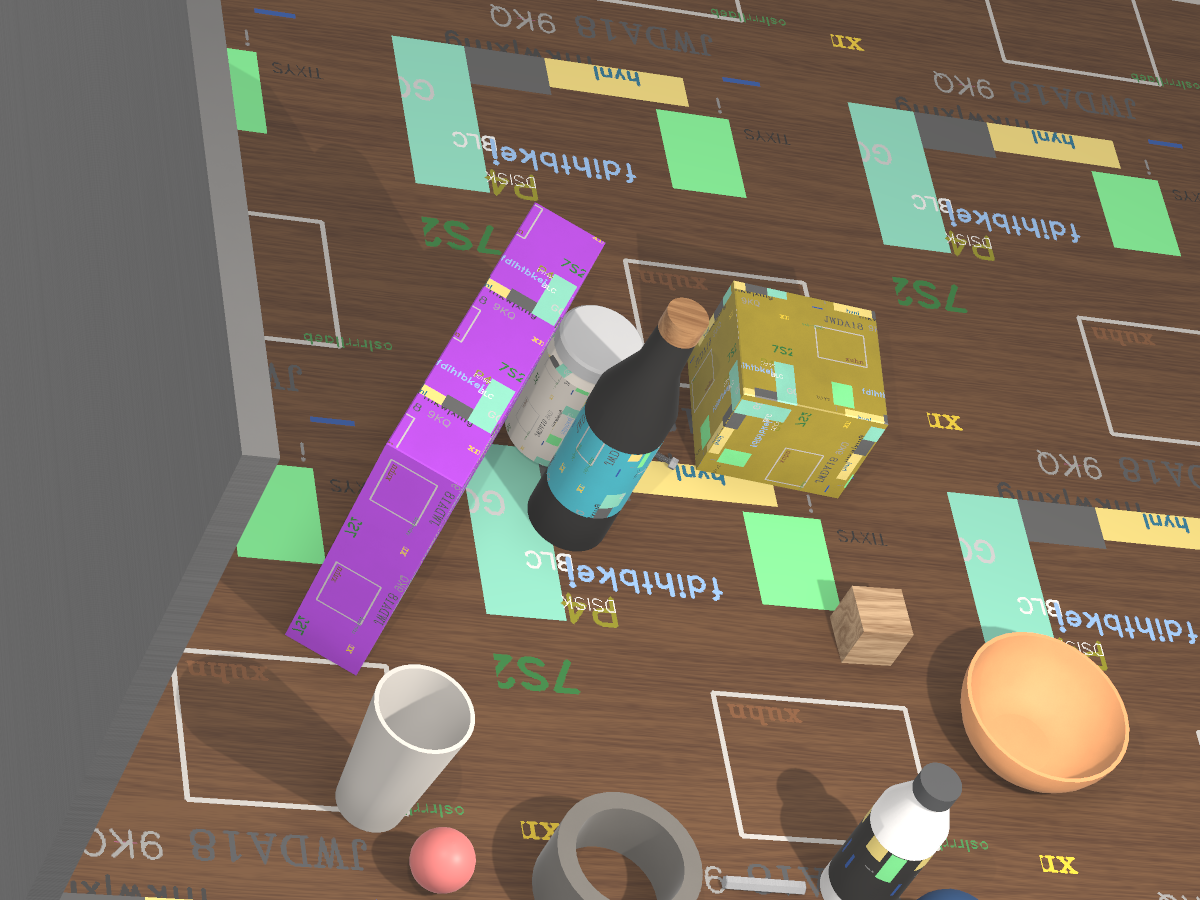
Prompt: Find the distance between the bottle at (894, 838) and the camera. Spell it out.
Response: Two hundred fifty-three centimetres.

Prompt: What's the camera depth reading for the box at (786, 390)? Spell it out.
Response: Two hundred seventy-six centimetres.

Prompt: As seen in the photo, which lies farther from the camera: the surface at (837, 895) or the surface at (974, 233)?
Response: The surface at (974, 233).

Prompt: From the camera's point of view, is the surface at (662, 329) or the surface at (1079, 426) farther away?
Response: The surface at (1079, 426).

Prompt: So how far away from us is the ball at (442, 860) in this picture? Spell it out.
Response: Two hundred forty-seven centimetres.

